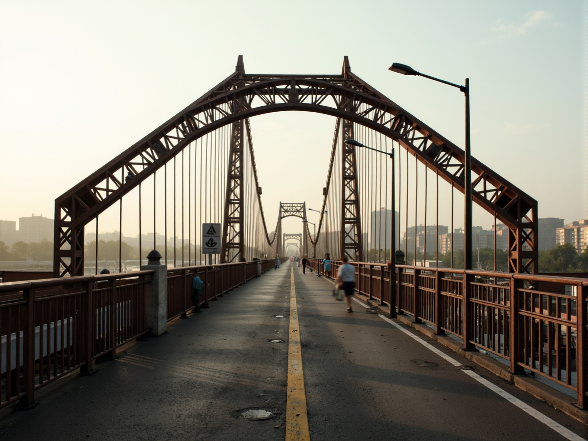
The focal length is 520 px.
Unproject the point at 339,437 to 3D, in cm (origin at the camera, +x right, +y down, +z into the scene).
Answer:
(36, 172, 411)

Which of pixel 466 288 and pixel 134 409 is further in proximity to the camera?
pixel 466 288

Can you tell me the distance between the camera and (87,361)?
21.4 feet

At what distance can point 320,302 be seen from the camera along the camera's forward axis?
1725cm

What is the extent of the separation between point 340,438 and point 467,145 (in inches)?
372

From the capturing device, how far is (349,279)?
48.8 ft

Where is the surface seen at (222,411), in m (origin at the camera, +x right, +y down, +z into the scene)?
(-0.67, 1.79, 4.83)

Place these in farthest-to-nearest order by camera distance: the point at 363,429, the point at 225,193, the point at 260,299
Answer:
1. the point at 225,193
2. the point at 260,299
3. the point at 363,429

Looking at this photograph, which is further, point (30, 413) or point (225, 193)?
point (225, 193)

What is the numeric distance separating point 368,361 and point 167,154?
59.9 ft

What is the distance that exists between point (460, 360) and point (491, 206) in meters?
15.4

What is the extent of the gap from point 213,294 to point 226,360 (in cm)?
1001

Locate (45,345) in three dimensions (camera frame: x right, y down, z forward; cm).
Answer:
(-314, 158, 654)

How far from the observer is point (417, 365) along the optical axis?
7.13 m

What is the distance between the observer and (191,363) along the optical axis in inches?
282

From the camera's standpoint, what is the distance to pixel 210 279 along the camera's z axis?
16686 mm

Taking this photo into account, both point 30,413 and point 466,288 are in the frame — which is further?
point 466,288

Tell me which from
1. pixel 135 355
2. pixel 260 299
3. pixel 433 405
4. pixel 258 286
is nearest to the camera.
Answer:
pixel 433 405

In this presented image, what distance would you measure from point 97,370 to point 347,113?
842 inches

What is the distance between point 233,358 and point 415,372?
256 centimetres

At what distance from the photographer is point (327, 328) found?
10789mm

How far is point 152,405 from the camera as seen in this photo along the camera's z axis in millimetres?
5074

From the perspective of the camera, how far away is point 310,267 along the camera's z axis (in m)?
70.4
